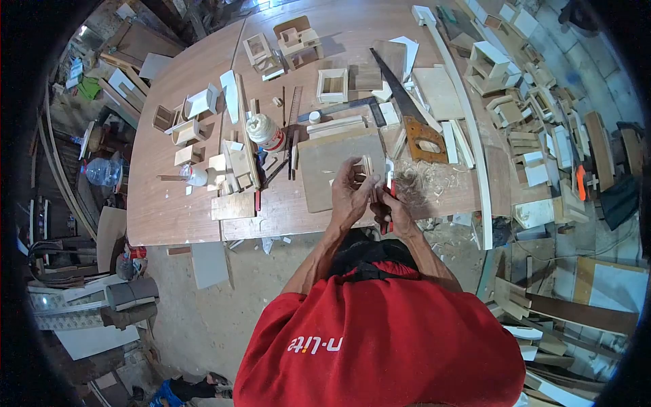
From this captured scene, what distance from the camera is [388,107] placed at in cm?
57.2

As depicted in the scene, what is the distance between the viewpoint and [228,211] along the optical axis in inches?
24.22

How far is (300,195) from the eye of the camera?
59.1 cm

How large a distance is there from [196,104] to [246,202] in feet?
1.574

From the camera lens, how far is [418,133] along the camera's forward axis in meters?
0.533

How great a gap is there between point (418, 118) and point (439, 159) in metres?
0.138

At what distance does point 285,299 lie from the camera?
14.85 inches

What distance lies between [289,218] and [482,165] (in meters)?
0.593

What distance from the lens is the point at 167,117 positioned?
2.209 ft

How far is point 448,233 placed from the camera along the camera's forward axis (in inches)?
49.91

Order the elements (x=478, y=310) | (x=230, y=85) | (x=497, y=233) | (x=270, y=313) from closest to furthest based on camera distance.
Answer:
(x=478, y=310)
(x=270, y=313)
(x=230, y=85)
(x=497, y=233)

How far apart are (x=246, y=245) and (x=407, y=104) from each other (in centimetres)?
136.7

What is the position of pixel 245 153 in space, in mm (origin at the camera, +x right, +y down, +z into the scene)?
(-294, -184, 607)

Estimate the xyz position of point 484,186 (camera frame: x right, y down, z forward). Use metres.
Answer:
(0.423, -0.070, 0.487)

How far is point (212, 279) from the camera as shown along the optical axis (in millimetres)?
1131

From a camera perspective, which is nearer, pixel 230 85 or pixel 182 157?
pixel 182 157

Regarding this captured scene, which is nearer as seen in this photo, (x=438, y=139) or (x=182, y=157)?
(x=438, y=139)

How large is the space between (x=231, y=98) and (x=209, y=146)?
0.687 feet

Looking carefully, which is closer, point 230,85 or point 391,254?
point 391,254

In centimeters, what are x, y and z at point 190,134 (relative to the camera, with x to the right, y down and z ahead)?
(-55.7, -29.1, 61.0)

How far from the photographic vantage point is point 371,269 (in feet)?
1.372

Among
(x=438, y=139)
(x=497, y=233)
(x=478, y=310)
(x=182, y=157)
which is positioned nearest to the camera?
(x=478, y=310)

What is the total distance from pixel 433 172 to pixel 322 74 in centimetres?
46.0
